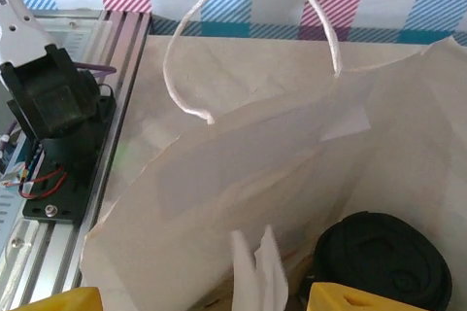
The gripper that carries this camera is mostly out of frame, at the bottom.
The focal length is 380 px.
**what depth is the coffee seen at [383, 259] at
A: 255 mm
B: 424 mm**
A: 255 mm

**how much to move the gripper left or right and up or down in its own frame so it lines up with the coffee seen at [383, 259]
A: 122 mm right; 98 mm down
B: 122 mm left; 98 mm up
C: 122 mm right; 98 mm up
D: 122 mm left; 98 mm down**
A: 122 mm right; 98 mm down

